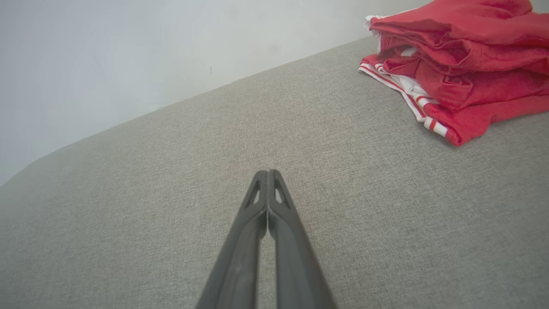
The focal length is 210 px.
Find the distance between the surface at (507,93) and the camera. Give it in metres.
0.167m
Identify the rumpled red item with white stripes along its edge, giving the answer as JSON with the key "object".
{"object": "folded fabric, likely a piece of clothing"}
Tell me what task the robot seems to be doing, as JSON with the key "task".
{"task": "handling or folding clothing"}
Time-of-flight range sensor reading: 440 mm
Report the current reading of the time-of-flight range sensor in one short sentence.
The time-of-flight range sensor reads 440 mm.
Estimate the distance from the camera to the surface at (124,173). Give it in metres.
0.266m
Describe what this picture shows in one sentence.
A gripper with two narrow dark grey fingers points across a plain greyish-beige surface, with a bunched pile of red fabric with white striped trim at the upper right and a pale wall behind.
Which of the spot located at (458,73) and the surface at (246,265) is the camera farther from?
the spot located at (458,73)
